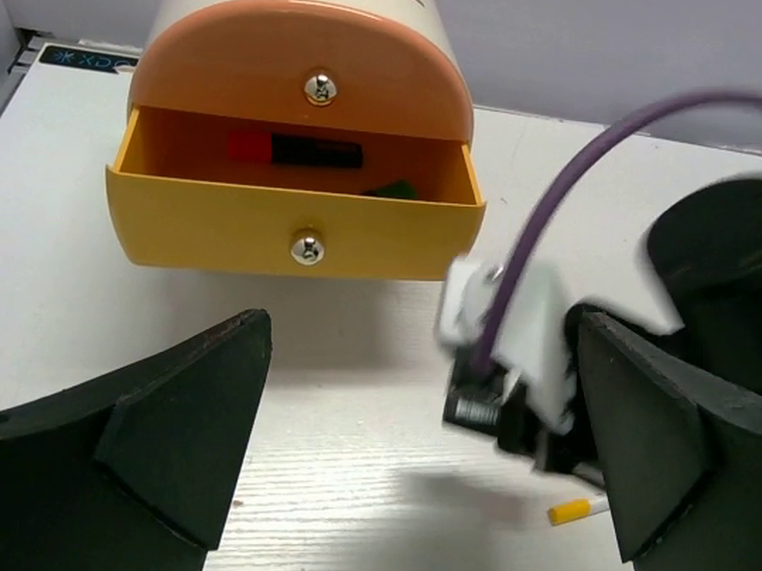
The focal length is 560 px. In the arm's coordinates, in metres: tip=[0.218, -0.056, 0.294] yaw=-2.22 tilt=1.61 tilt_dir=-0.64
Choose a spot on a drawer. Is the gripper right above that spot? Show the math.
Drawer: pixel (214, 219)
Going straight down, the gripper lands at: (308, 569)
Error right in the image ≈ -0.095 m
Error up in the image ≈ 0.149 m
Image right, in the arm's axes = (cos(yaw), sin(yaw)) = (cos(-2.22), sin(-2.22)) = (-0.605, -0.797)
Image up, in the arm's axes = (-sin(yaw), cos(yaw)) = (0.797, -0.605)
Move = error right × image right + error up × image up = -0.095 × (-0.605, -0.797) + 0.149 × (0.797, -0.605) = (0.176, -0.014) m
Target = tip + move = (0.218, -0.056) + (0.176, -0.014) = (0.394, -0.070) m
Distance to move = √(0.176² + (-0.014)²) = 0.177 m
Lined up (within 0.02 m)? 0.177 ≥ 0.02, so no
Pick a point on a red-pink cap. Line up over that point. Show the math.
Red-pink cap: pixel (249, 146)
Going straight down, the gripper lands at: (308, 569)
Error right in the image ≈ -0.099 m
Error up in the image ≈ 0.258 m
Image right, in the arm's axes = (cos(yaw), sin(yaw)) = (cos(-2.22), sin(-2.22)) = (-0.605, -0.797)
Image up, in the arm's axes = (-sin(yaw), cos(yaw)) = (0.797, -0.605)
Move = error right × image right + error up × image up = -0.099 × (-0.605, -0.797) + 0.258 × (0.797, -0.605) = (0.266, -0.077) m
Target = tip + move = (0.218, -0.056) + (0.266, -0.077) = (0.484, -0.133) m
Distance to move = √(0.266² + (-0.077)²) = 0.277 m
Lined up before the move (within 0.02 m)? 0.277 ≥ 0.02, so no
